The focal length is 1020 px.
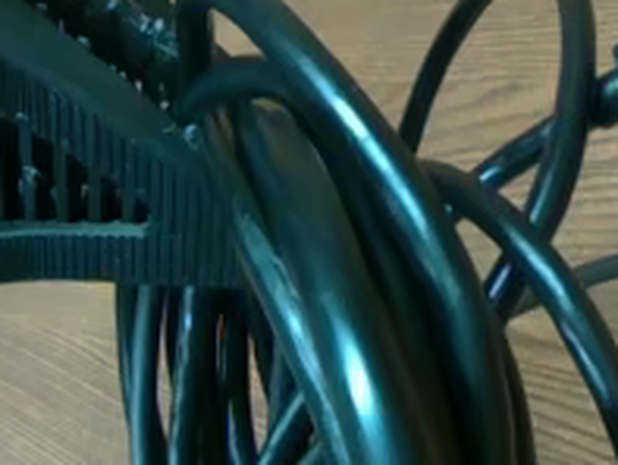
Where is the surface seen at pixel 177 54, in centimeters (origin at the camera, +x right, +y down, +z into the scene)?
(-1.7, -2.4, 13.8)

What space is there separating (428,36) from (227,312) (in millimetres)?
461

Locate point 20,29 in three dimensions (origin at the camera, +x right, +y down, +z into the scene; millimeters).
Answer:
(-34, -25, 130)

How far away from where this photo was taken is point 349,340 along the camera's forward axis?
0.263 feet

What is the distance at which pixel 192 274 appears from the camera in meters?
0.141

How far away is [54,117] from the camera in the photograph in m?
0.131

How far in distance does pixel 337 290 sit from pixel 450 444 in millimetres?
15

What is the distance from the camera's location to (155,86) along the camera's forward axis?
0.143 meters

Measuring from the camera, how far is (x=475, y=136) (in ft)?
1.712

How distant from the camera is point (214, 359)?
151 millimetres

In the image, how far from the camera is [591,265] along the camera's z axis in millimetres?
423

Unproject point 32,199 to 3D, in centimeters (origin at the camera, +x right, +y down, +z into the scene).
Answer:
(-3.6, -0.5, 14.3)

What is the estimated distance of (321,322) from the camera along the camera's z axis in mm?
82

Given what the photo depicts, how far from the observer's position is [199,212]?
135mm
